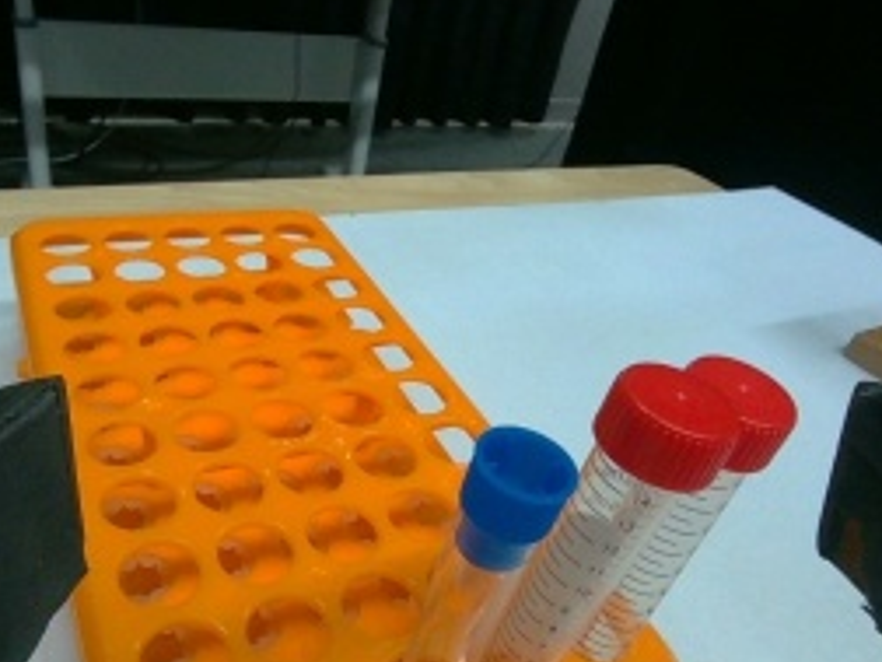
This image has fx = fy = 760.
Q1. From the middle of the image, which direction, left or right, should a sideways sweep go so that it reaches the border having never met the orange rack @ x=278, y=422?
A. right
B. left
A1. A

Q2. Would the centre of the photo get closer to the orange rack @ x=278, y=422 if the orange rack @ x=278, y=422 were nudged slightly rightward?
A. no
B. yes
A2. B

